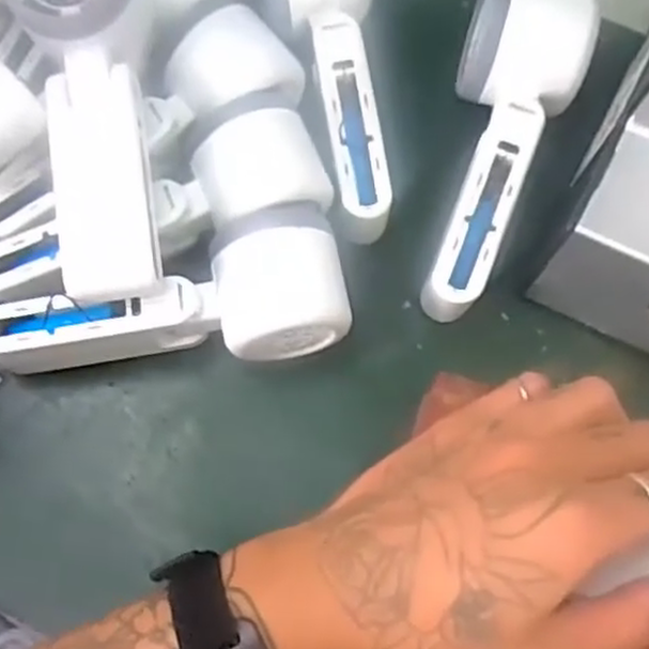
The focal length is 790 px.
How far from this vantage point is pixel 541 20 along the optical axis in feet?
1.245

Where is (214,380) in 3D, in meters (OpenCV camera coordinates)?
(-0.053, 0.027, 0.377)

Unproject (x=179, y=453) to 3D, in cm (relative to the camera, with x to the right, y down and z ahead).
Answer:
(-6.8, 6.1, 36.1)

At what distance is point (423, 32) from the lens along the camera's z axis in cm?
41.7

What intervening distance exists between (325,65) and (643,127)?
143mm

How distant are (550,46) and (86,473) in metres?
0.290

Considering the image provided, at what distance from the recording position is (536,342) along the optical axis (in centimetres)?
38.9

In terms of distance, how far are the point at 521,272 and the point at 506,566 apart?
0.586ft

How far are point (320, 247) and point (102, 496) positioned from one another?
15.2cm

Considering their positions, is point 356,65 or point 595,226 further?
point 356,65

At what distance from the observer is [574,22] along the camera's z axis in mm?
379

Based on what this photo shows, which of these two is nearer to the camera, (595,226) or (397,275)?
(595,226)

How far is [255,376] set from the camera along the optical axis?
0.377 metres

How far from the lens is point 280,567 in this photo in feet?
0.912

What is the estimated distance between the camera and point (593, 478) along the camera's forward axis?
0.897 feet

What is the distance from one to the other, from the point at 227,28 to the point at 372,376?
0.175 meters

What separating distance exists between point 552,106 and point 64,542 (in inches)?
12.09

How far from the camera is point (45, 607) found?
34.2 centimetres

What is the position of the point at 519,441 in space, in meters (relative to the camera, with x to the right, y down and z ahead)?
(0.069, 0.042, 0.284)

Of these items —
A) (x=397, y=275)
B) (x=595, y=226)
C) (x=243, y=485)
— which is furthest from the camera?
(x=397, y=275)

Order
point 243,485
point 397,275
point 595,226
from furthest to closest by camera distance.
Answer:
point 397,275 → point 243,485 → point 595,226

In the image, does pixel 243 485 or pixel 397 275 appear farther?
pixel 397 275

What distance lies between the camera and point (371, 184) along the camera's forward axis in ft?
1.218
